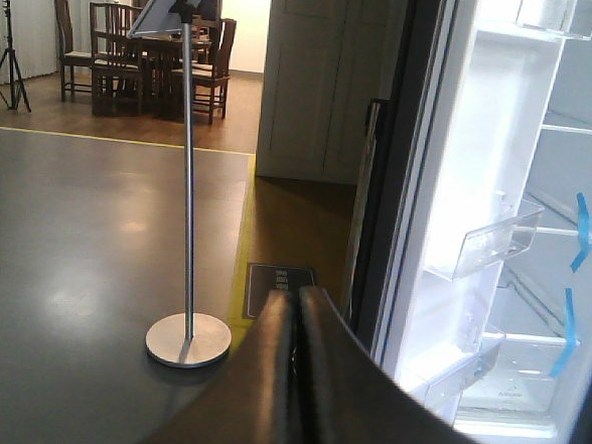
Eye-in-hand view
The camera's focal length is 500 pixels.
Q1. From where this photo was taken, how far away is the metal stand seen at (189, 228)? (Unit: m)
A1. 1.489 m

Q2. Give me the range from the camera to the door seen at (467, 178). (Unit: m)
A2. 0.855 m

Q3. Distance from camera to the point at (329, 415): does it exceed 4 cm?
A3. yep

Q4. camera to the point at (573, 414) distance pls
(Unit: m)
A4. 1.320 m

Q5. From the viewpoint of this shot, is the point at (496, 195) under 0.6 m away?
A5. nope

